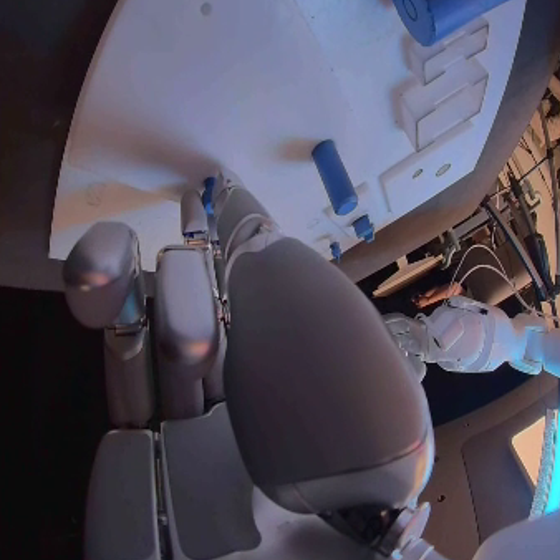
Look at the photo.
the point at [275, 144] depth from viewpoint (centimeters): 13
depth at the point at [396, 202] (centimeters): 27
the point at [131, 38] depth (centimeters): 5
the point at [353, 53] camera distance (centimeters): 9
